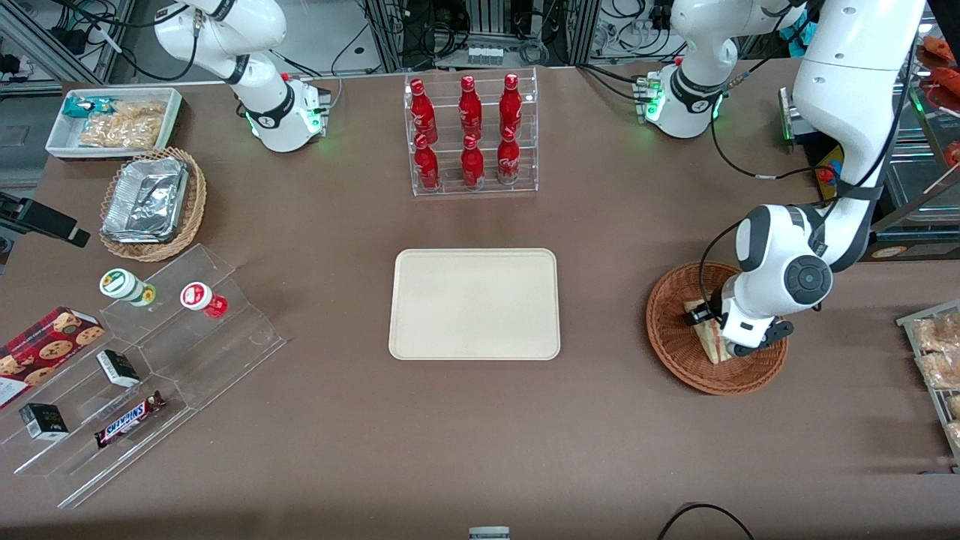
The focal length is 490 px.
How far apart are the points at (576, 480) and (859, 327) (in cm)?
69.4
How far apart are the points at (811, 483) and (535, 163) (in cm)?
89.1
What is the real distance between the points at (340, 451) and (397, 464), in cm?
12.3
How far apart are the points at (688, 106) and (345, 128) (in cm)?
87.6
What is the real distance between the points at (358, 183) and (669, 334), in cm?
82.7
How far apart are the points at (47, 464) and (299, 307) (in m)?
0.59
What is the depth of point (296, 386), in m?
1.07
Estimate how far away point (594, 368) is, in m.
1.05
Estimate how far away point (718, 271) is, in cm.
108.9
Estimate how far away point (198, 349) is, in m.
1.11
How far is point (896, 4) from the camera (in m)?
0.57
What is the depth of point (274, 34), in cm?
99.4
